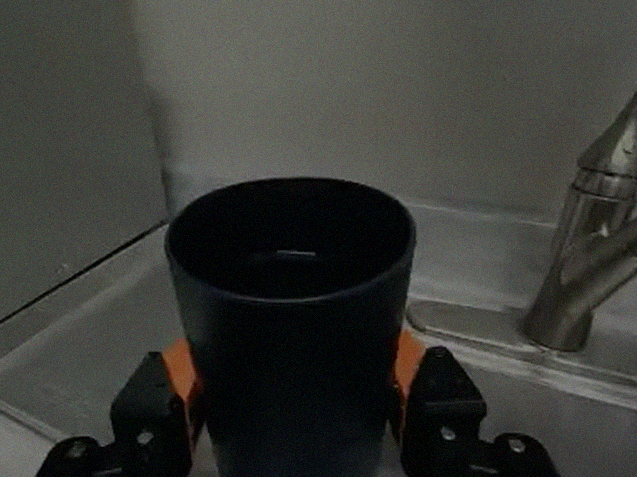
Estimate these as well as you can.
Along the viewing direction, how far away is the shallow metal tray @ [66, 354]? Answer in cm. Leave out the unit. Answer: 36.6
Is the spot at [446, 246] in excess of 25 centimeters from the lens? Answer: yes
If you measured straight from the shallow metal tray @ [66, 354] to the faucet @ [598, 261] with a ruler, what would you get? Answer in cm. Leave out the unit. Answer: 46.1
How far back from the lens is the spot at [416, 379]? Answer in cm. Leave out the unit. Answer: 13.0
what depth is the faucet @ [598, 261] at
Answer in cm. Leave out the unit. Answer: 30.9
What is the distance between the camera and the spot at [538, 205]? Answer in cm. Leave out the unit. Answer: 45.4
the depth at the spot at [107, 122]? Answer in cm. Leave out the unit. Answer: 43.8
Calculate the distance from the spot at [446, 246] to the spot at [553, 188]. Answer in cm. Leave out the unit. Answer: 12.1
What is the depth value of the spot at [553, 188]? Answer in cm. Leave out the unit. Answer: 44.2
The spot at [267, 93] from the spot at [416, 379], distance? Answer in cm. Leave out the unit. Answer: 44.6
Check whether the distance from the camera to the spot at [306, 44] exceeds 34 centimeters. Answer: yes
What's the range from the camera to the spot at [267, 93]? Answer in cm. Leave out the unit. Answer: 50.4
